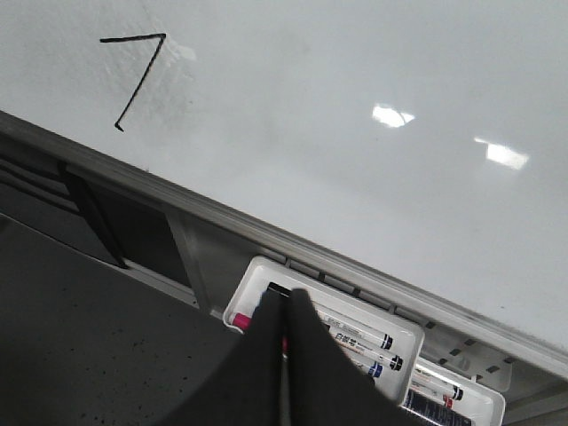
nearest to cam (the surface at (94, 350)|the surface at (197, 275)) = The surface at (197, 275).
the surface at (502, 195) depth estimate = 290 millimeters.
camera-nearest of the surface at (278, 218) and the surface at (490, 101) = The surface at (490, 101).
